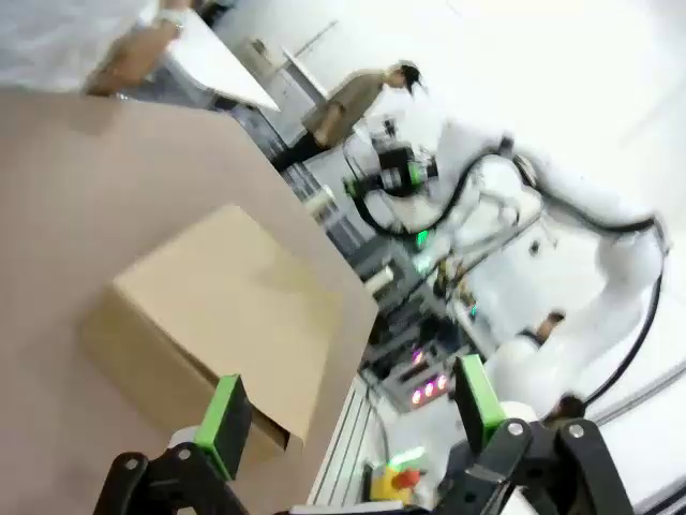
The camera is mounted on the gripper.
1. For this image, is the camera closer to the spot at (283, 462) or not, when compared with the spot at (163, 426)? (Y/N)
N.
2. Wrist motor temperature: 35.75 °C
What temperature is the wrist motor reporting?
The wrist motor is reporting 35.75 °C.
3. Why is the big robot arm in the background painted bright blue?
The robot arm in the background is white, not bright blue.
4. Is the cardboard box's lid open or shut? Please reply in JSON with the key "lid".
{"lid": "shut"}
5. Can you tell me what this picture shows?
A gripper with green-tipped fingers is near a cardboard box on a brown table, with a white robot arm and people in a workspace behind it.
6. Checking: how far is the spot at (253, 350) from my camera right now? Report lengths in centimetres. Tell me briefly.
Approximately 32.1 cm.
